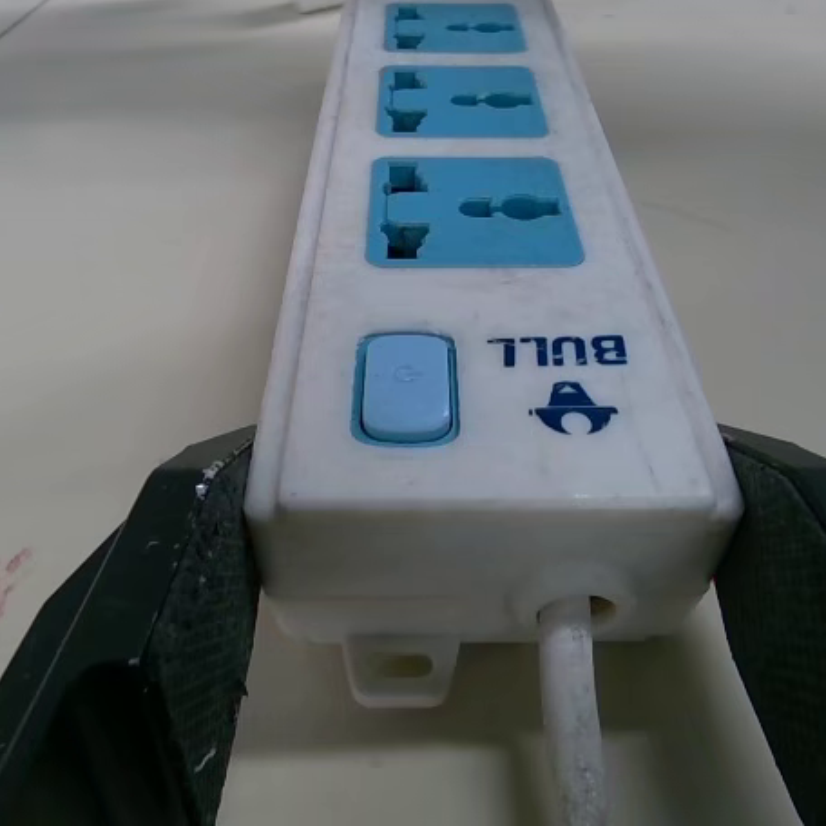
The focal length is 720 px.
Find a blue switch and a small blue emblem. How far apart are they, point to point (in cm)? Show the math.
Blue switch: at (404, 386), depth ≈ 8.7 cm
Small blue emblem: at (569, 404), depth ≈ 8.6 cm
Gap in the image plane ≈ 2.0 cm
Depth gap = 8.7 − 8.6 = 0.1 cm
Straight-line distance = √(gap in the image plane² + depth gap²) = √(2.0² + 0.1²) = 2.0 cm
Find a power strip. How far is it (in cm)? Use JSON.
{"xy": [486, 301], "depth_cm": 10.0}
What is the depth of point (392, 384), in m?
0.09
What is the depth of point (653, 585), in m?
0.09
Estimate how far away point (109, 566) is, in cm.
6.5
